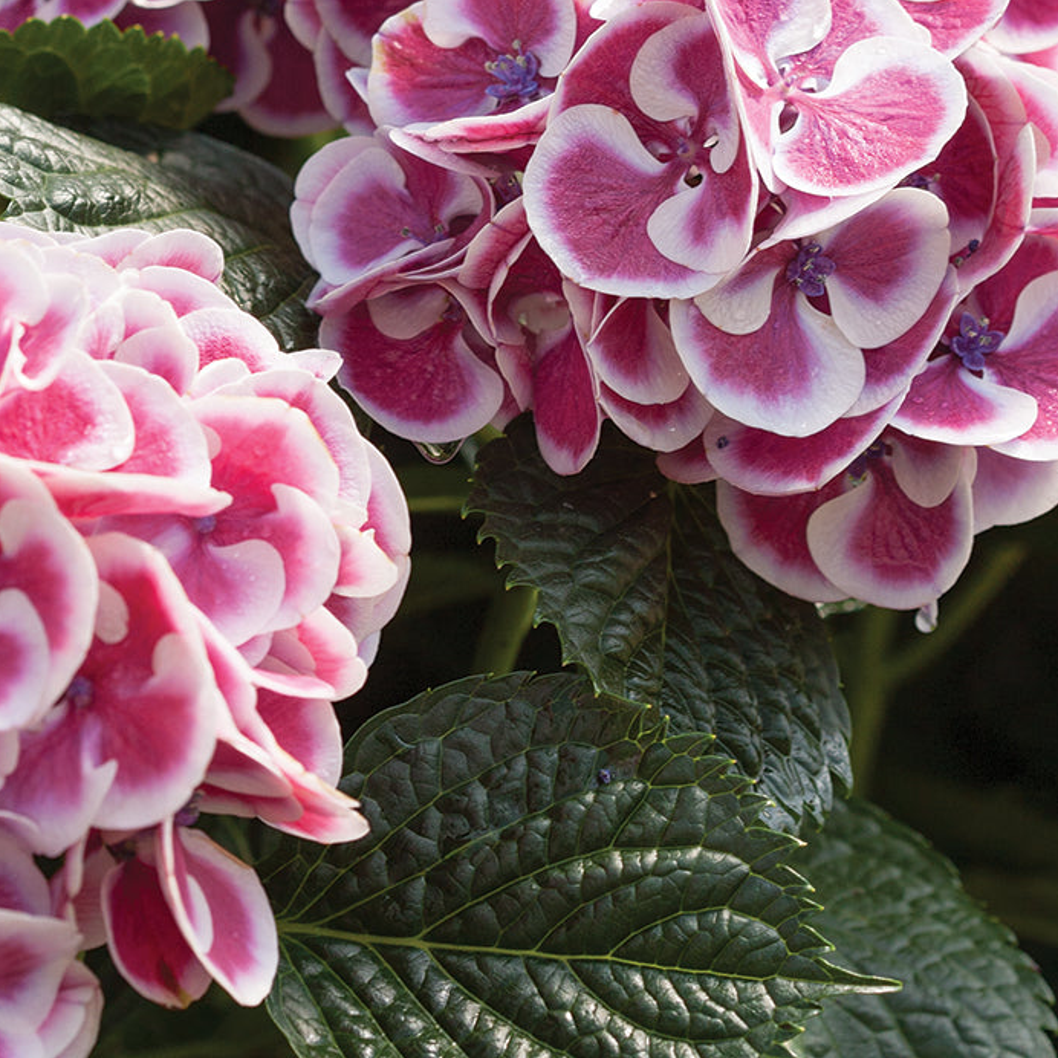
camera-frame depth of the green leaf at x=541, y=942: 46 cm.
